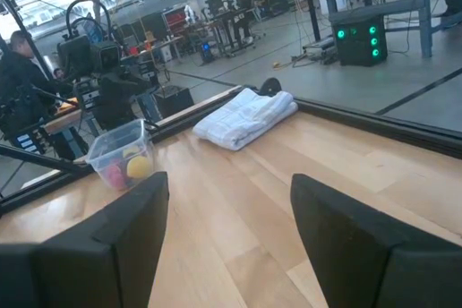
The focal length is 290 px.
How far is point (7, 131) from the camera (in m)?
1.97
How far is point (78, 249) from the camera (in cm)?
5.6
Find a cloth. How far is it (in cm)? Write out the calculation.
Location: (236, 124)
Edges: (210, 141), (283, 91)
Size in pixels = √((283 − 210)² + (141 − 91)²) = 88 px
Actual size ≈ 17.6 cm
Depth = focal length × actual size / size in pixels = 290 × 17.6 / 88 = 58.0 cm
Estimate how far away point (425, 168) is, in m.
0.33
